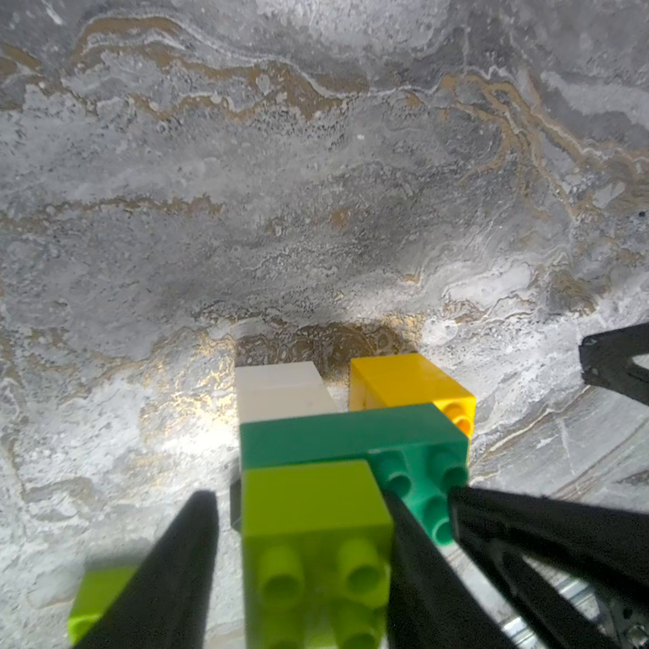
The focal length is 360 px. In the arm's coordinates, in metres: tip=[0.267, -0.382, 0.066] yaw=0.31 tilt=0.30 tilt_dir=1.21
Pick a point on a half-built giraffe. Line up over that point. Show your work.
Half-built giraffe: pixel (340, 438)
Going straight down, the gripper lands at: (296, 515)
Offset right in the picture ~ 0.012 m
Offset up in the picture ~ 0.019 m
Picture right, in the arm's axes = (cos(yaw), sin(yaw)) = (cos(0.31), sin(0.31)) = (0.952, 0.305)
Picture up, in the arm's axes = (-sin(yaw), cos(yaw)) = (-0.305, 0.952)
Move = offset right * picture right + offset up * picture up = 0.012 * (0.952, 0.305) + 0.019 * (-0.305, 0.952) = (0.006, 0.022) m
New position = tip + move = (0.267, -0.382) + (0.006, 0.022) = (0.273, -0.360) m
Distance to move = sqrt(0.006**2 + 0.022**2) = 0.023 m
Lined up already (within 0.02 m)? 0.023 >= 0.02, so no
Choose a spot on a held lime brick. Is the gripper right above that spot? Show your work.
Held lime brick: pixel (310, 500)
Going straight down, the gripper lands at: (296, 515)
Offset right in the picture ~ 0.000 m
Offset up in the picture ~ 0.018 m
Picture right, in the arm's axes = (cos(yaw), sin(yaw)) = (cos(0.31), sin(0.31)) = (0.952, 0.305)
Picture up, in the arm's axes = (-sin(yaw), cos(yaw)) = (-0.305, 0.952)
Move = offset right * picture right + offset up * picture up = 0.000 * (0.952, 0.305) + 0.018 * (-0.305, 0.952) = (-0.005, 0.017) m
New position = tip + move = (0.267, -0.382) + (-0.005, 0.017) = (0.262, -0.365) m
Distance to move = sqrt((-0.005)**2 + 0.017**2) = 0.018 m
Lined up (within 0.02 m)? 0.018 < 0.02, so yes
